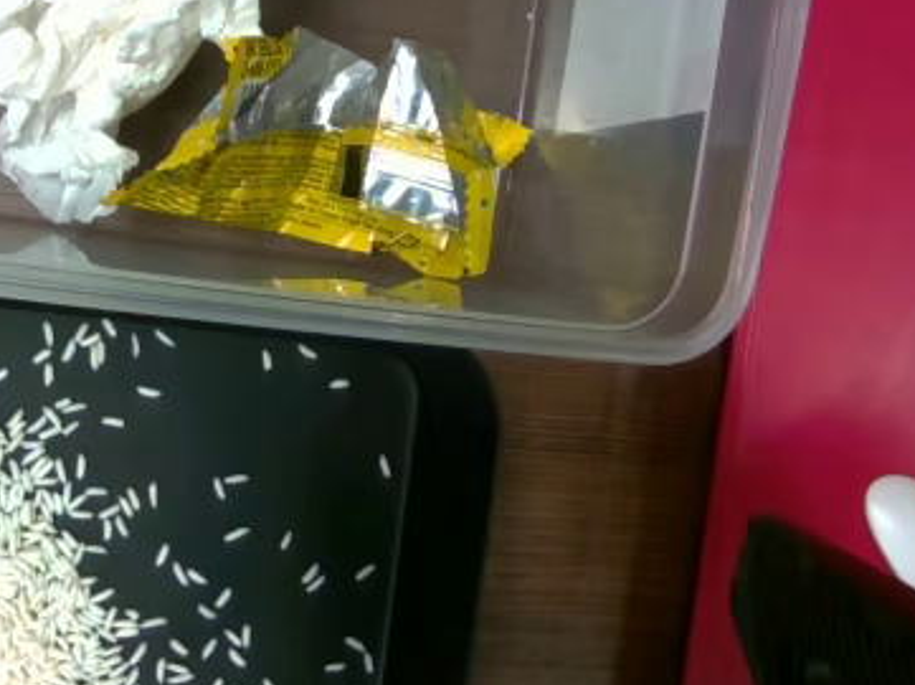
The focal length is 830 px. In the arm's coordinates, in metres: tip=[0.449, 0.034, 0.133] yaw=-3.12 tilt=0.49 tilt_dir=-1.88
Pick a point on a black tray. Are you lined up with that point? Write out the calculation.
Black tray: pixel (381, 564)
Spot straight below the gripper: (255, 387)
Gap right in the image ≈ 0.037 m
Gap up in the image ≈ -0.053 m
Image right, in the arm's axes = (cos(yaw), sin(yaw)) = (cos(-3.12), sin(-3.12)) = (-1.000, -0.022)
Image up, in the arm's axes = (-sin(yaw), cos(yaw)) = (0.022, -1.000)
Move = gap right × image right + gap up × image up = 0.037 × (-1.000, -0.022) + (-0.053) × (0.022, -1.000) = (-0.038, 0.052) m
New position = tip + move = (0.449, 0.034) + (-0.038, 0.052) = (0.411, 0.086) m
Length of the move = √((-0.038)² + 0.052²) = 0.064 m
Lined up (within 0.02 m)? 0.064 ≥ 0.02, so no
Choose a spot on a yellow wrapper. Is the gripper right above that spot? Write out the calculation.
Yellow wrapper: pixel (320, 161)
Spot straight below the gripper: (255, 387)
Gap right in the image ≈ 0.012 m
Gap up in the image ≈ 0.059 m
Image right, in the arm's axes = (cos(yaw), sin(yaw)) = (cos(-3.12), sin(-3.12)) = (-1.000, -0.022)
Image up, in the arm's axes = (-sin(yaw), cos(yaw)) = (0.022, -1.000)
Move = gap right × image right + gap up × image up = 0.012 × (-1.000, -0.022) + 0.059 × (0.022, -1.000) = (-0.011, -0.059) m
New position = tip + move = (0.449, 0.034) + (-0.011, -0.059) = (0.438, -0.025) m
Length of the move = √((-0.011)² + (-0.059)²) = 0.060 m
Lined up (within 0.02 m)? 0.060 ≥ 0.02, so no
